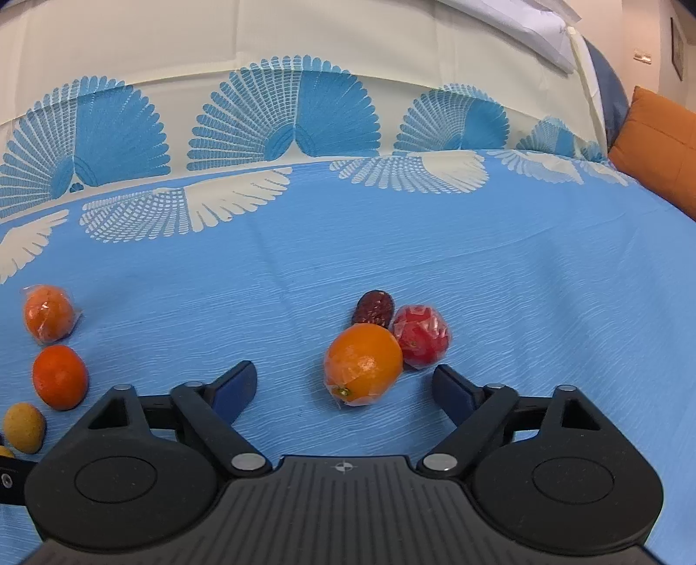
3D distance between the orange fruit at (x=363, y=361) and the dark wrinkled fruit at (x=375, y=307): 0.05 meters
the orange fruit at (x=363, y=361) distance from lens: 0.13 meters
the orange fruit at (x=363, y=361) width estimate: 0.04 meters
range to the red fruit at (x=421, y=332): 0.15 meters
